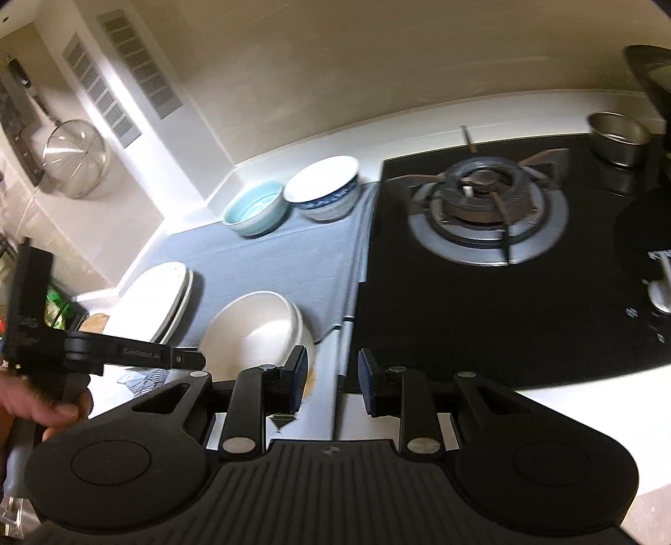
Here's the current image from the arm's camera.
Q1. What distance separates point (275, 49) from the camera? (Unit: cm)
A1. 46.9

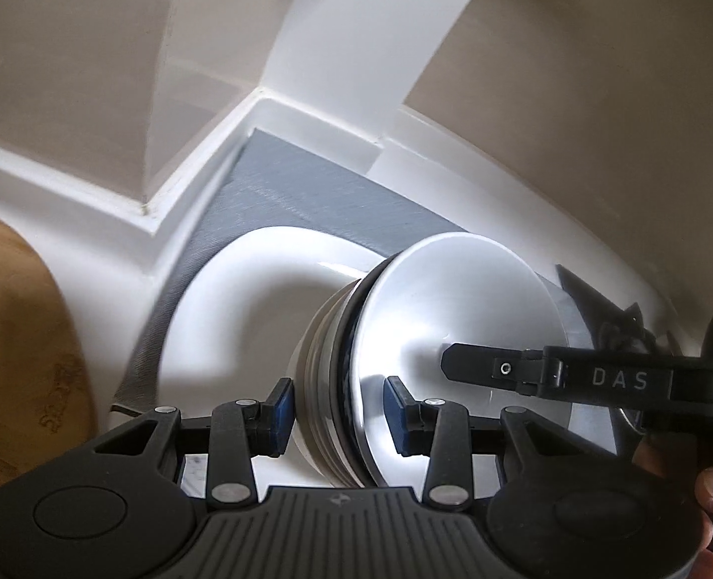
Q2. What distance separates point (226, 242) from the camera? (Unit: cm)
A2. 26.4

